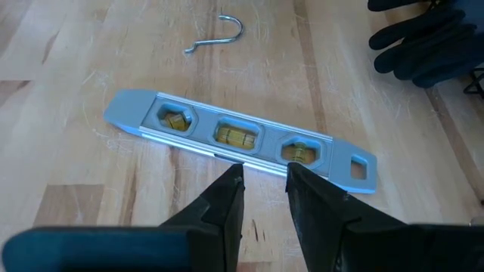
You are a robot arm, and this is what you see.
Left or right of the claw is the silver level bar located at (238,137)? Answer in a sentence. To grasp the silver level bar located at (238,137), the jaws have to slide left.
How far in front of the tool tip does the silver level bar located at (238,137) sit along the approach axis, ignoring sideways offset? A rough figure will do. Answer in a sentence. Moving straight along its axis, the tool tip reaches the level of the silver level bar located at (238,137) after 9 cm.
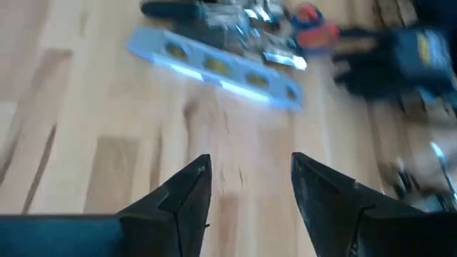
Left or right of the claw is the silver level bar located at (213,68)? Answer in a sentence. To grasp the silver level bar located at (213,68), the jaws have to slide left.
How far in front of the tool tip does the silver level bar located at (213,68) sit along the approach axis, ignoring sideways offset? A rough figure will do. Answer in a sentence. Moving straight along its axis, the tool tip reaches the level of the silver level bar located at (213,68) after 20 cm.
